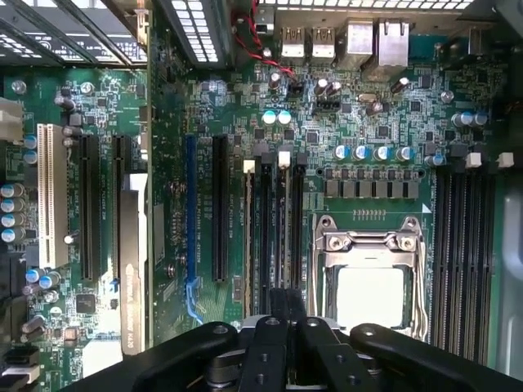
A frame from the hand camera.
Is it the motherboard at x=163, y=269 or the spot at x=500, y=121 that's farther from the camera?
Of the motherboard at x=163, y=269 and the spot at x=500, y=121, the more remote from the camera is the spot at x=500, y=121.
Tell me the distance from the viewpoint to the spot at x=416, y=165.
The distance from the camera to the spot at x=416, y=165 is 207 mm.
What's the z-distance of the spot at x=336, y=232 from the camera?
The spot at x=336, y=232 sits 205 mm from the camera.
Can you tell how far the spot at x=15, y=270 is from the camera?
The spot at x=15, y=270 has a depth from the camera of 197 mm.
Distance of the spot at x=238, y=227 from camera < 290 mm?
Yes.
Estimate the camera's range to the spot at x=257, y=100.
The distance between the lens and the spot at x=257, y=100 is 203 mm.
